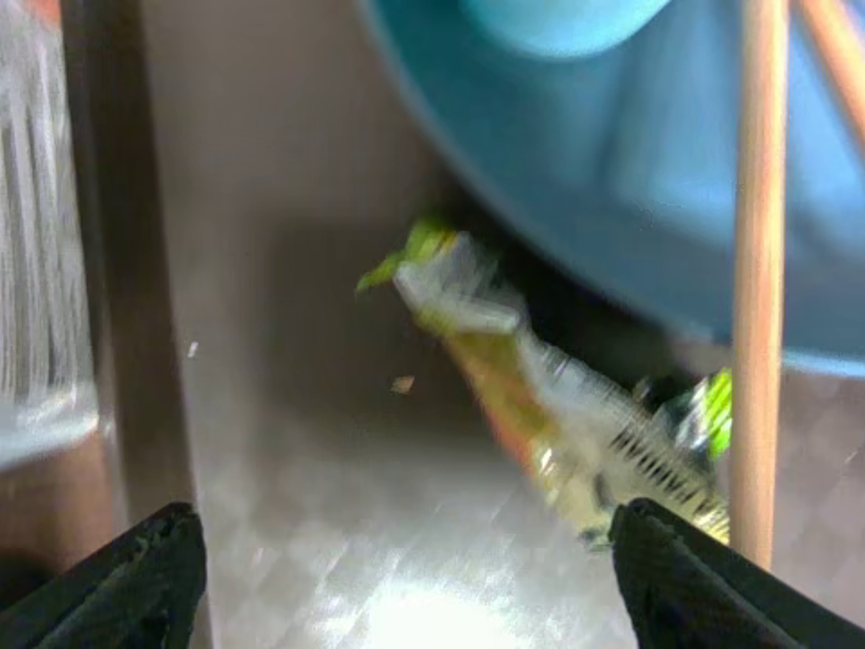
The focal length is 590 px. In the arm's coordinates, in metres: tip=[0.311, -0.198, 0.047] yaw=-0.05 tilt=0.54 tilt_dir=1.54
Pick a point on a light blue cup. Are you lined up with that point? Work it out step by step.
Light blue cup: at (550, 27)
Spot straight below the gripper: (402, 477)
Gap right in the picture ≈ 0.036 m
Gap up in the picture ≈ 0.111 m
Picture right, in the arm's axes = (cos(yaw), sin(yaw)) = (cos(-0.05), sin(-0.05)) = (0.999, -0.050)
Picture up, in the arm's axes = (-sin(yaw), cos(yaw)) = (0.050, 0.999)
Move = gap right × picture right + gap up × picture up = 0.036 × (0.999, -0.050) + 0.111 × (0.050, 0.999) = (0.042, 0.109) m
Goal = tip + move = (0.311, -0.198) + (0.042, 0.109) = (0.353, -0.089) m
Length of the move = √(0.042² + 0.109²) = 0.117 m
Lined up (within 0.02 m)? 0.117 ≥ 0.02, so no
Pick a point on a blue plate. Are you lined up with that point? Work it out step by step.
Blue plate: at (590, 141)
Spot straight below the gripper: (402, 477)
Gap right in the picture ≈ 0.047 m
Gap up in the picture ≈ 0.085 m
Picture right, in the arm's axes = (cos(yaw), sin(yaw)) = (cos(-0.05), sin(-0.05)) = (0.999, -0.050)
Picture up, in the arm's axes = (-sin(yaw), cos(yaw)) = (0.050, 0.999)
Move = gap right × picture right + gap up × picture up = 0.047 × (0.999, -0.050) + 0.085 × (0.050, 0.999) = (0.051, 0.083) m
Goal = tip + move = (0.311, -0.198) + (0.051, 0.083) = (0.362, -0.115) m
Length of the move = √(0.051² + 0.083²) = 0.097 m
Lined up (within 0.02 m)? 0.097 ≥ 0.02, so no
